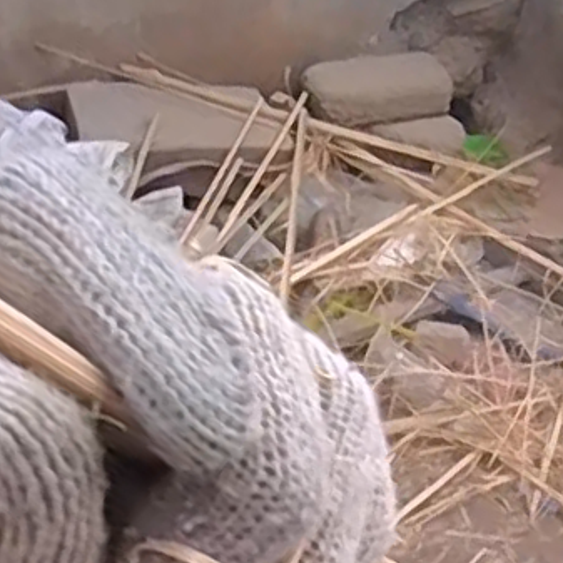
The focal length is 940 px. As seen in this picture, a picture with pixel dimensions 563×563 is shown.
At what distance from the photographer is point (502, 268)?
1.218 meters

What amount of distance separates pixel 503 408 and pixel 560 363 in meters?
0.090

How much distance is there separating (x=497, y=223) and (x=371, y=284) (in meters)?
0.246

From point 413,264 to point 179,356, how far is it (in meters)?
1.057

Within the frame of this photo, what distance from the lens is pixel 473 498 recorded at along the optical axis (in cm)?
98.3

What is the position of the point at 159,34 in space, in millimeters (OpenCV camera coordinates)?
(-163, -333, 1304)

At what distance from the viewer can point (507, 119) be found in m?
1.540

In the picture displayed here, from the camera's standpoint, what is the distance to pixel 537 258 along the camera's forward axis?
119.7cm

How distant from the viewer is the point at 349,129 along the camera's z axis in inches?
51.54

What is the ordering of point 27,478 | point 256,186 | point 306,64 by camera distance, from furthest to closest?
point 306,64 > point 256,186 > point 27,478

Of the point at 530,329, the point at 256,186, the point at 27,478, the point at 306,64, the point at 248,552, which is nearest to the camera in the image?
the point at 27,478

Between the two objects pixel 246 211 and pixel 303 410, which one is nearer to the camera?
pixel 303 410

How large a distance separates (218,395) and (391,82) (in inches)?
48.46

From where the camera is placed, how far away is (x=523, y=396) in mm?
1026

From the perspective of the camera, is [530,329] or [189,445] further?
[530,329]

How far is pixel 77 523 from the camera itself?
13.3 cm

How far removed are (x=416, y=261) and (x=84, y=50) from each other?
0.522 m

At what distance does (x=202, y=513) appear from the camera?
143mm

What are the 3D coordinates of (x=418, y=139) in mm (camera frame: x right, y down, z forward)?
(190, -196, 1307)

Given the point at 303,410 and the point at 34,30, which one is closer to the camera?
the point at 303,410

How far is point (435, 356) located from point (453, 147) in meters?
0.352

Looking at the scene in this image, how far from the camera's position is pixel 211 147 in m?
1.242

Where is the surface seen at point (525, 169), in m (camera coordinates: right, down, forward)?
(0.357, -0.164, 1.369)
